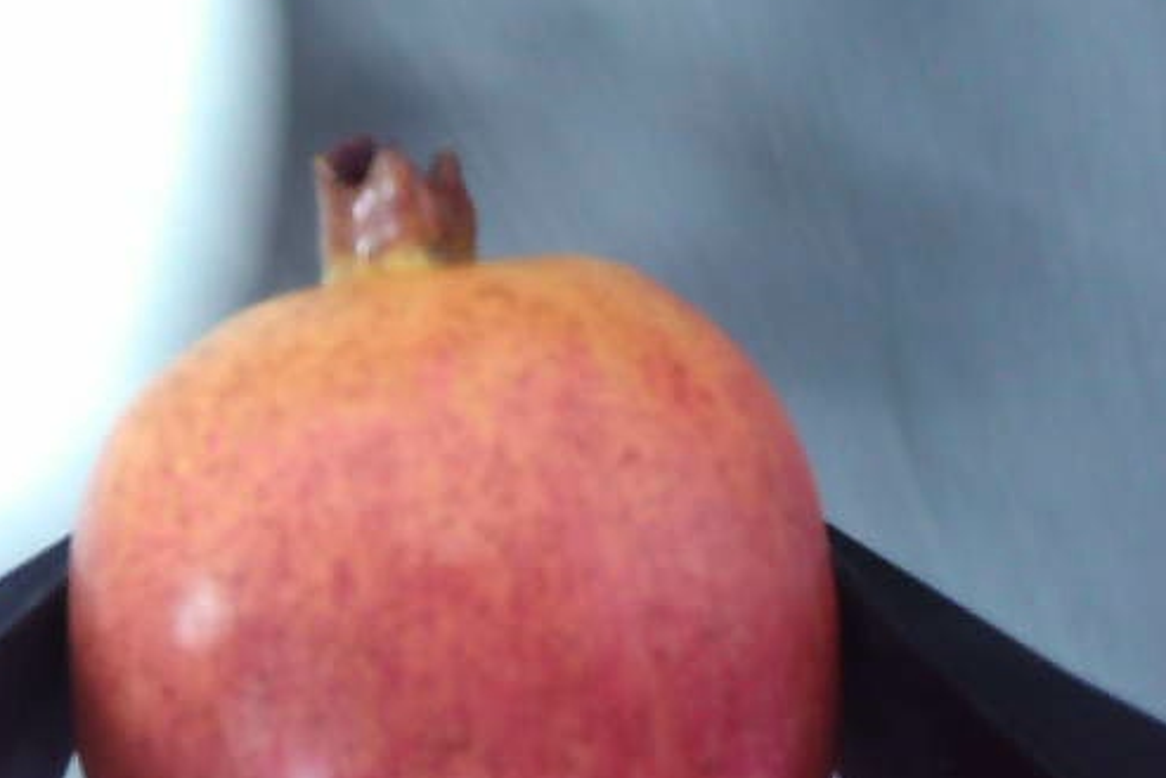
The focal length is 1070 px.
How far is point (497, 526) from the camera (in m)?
0.080
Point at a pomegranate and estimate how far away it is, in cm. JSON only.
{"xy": [452, 580], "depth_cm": 7.8}
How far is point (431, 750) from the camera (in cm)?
7.5
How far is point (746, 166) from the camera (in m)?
0.175
